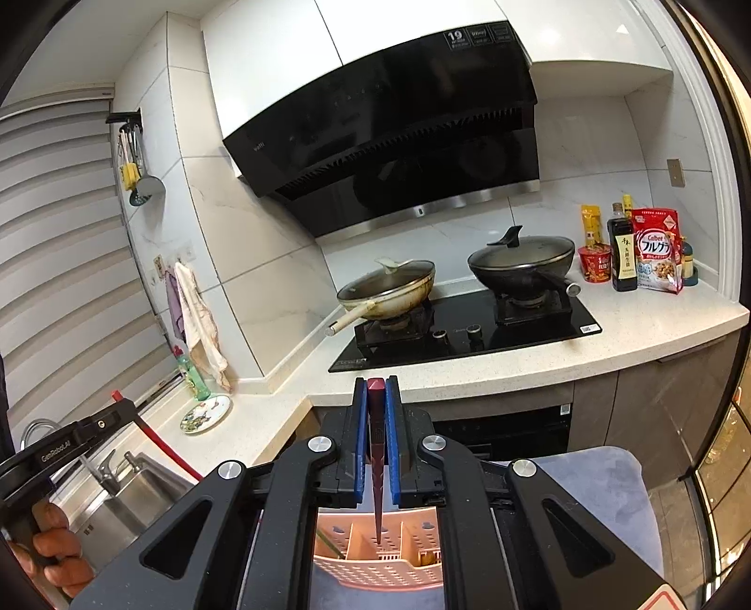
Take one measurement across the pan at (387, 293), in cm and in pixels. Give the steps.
Actual size ≈ 29.8 cm
Opposite edges: (339, 302), (434, 273)
Apparent size = √((434 - 339)² + (302 - 273)²) = 99 px
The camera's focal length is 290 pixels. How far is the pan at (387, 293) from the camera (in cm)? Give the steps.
Depth = focal length × actual size / apparent size = 290 × 29.8 / 99 = 87.3 cm
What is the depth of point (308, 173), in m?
0.826
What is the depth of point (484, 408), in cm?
62.7
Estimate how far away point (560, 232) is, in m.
0.913
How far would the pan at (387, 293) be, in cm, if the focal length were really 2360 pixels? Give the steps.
Depth = focal length × actual size / apparent size = 2360 × 29.8 / 99 = 710.4 cm
